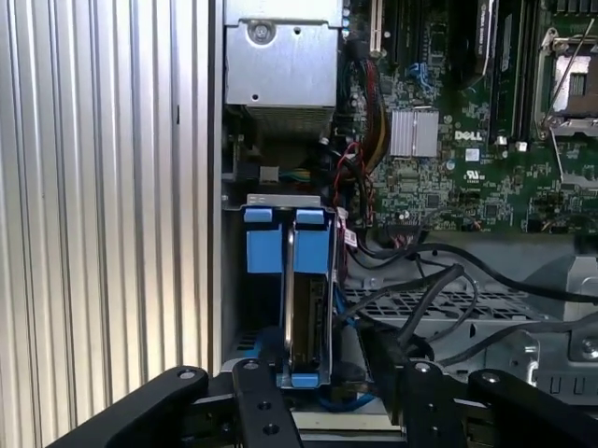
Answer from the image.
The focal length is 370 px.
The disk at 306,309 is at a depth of two hundred thirty-five millimetres.
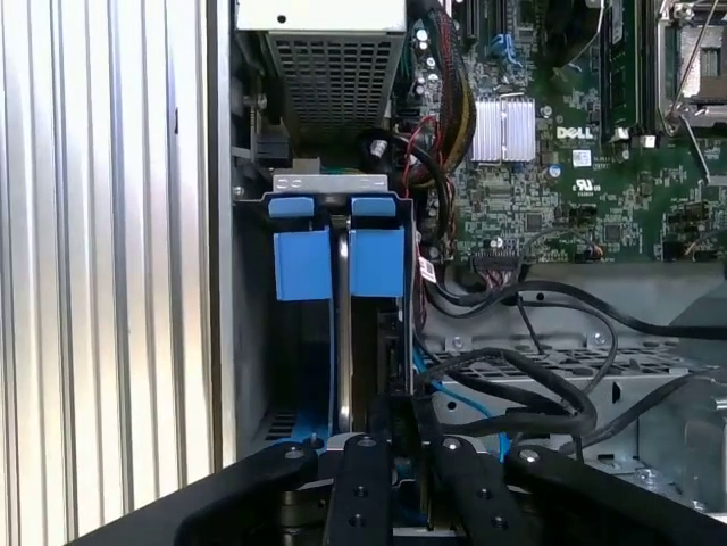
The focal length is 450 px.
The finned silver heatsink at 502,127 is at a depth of three hundred eleven millimetres.
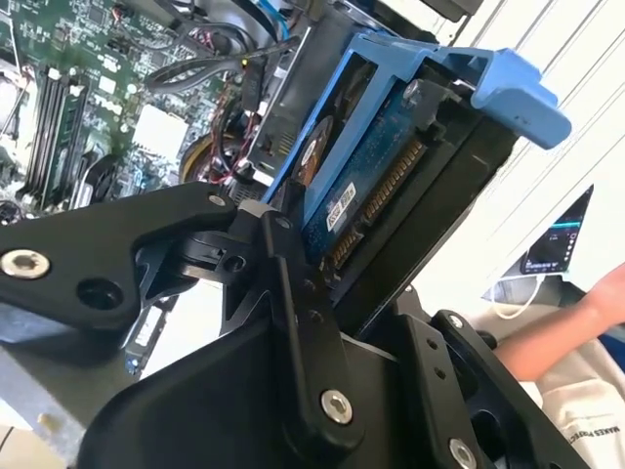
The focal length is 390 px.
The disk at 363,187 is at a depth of one hundred eleven millimetres.
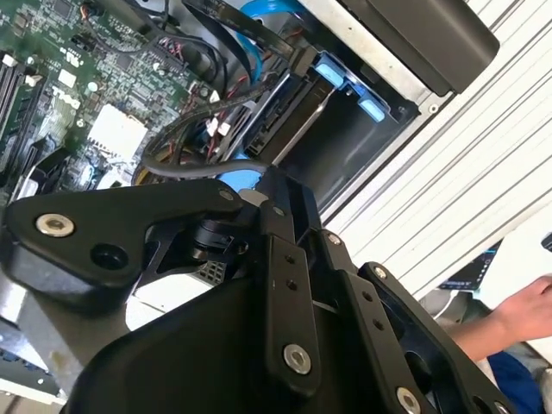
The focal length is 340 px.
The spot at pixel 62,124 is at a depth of three hundred thirty-nine millimetres.
